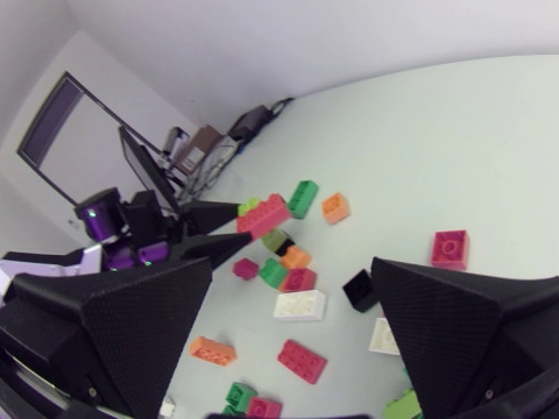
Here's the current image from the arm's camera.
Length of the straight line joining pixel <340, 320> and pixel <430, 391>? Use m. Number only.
0.217
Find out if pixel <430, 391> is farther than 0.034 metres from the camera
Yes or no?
yes
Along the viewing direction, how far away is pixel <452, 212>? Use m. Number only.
0.231
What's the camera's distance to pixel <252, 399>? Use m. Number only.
0.249
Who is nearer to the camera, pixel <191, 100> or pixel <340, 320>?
pixel <340, 320>
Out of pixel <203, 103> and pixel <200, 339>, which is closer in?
pixel <200, 339>
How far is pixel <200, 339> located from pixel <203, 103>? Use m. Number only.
1.707
